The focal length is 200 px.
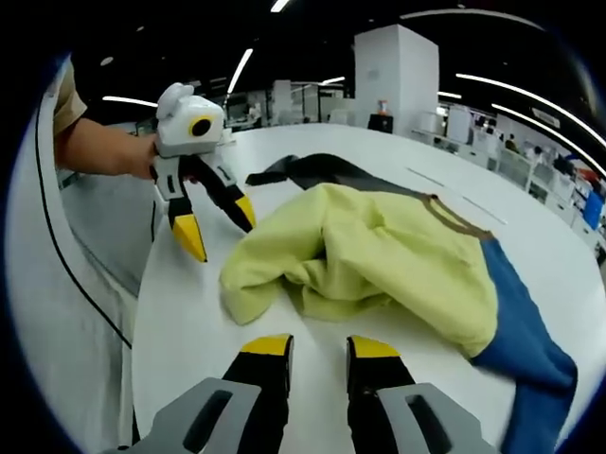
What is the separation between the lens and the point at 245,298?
0.14m

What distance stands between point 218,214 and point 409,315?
285 millimetres

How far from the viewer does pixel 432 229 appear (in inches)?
8.69

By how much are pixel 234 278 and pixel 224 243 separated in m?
0.10

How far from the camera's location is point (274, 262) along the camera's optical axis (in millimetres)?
157

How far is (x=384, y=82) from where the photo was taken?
209.8 centimetres

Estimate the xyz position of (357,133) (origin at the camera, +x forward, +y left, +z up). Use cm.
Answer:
(100.1, -25.0, 61.8)

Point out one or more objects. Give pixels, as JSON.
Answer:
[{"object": "brown collar band", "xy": [454, 215]}, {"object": "blue sleeve", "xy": [530, 350]}]

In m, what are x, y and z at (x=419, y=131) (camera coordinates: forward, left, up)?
(2.057, -1.387, 1.442)

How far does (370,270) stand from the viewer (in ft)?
0.39

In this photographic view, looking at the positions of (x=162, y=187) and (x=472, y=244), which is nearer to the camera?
(x=162, y=187)

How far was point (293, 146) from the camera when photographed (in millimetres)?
684

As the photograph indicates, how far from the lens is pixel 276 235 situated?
156 mm

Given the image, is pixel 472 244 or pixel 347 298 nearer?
pixel 347 298

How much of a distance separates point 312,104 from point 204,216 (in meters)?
6.28

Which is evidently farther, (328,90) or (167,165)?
(328,90)

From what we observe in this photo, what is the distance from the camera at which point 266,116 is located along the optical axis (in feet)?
15.99

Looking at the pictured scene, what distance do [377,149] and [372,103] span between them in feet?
8.72
